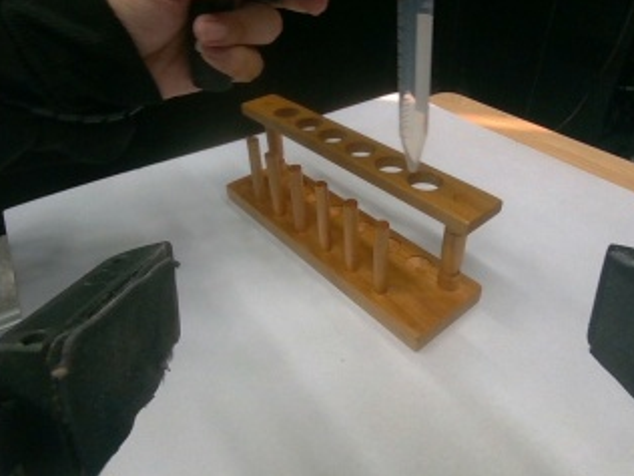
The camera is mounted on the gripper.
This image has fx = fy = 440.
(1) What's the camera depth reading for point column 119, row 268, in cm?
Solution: 7.9 cm
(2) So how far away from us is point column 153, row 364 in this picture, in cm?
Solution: 8.0 cm
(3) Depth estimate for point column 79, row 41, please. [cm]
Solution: 23.2 cm
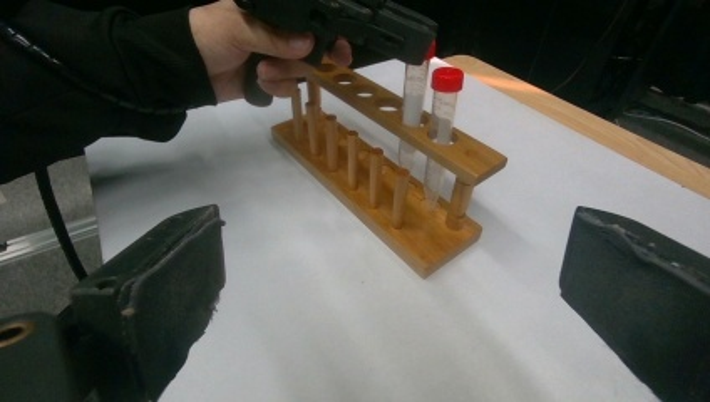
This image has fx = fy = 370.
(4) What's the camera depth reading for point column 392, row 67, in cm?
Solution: 55.8 cm
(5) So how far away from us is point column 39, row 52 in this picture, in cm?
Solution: 24.6 cm
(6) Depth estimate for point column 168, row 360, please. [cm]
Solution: 6.6 cm
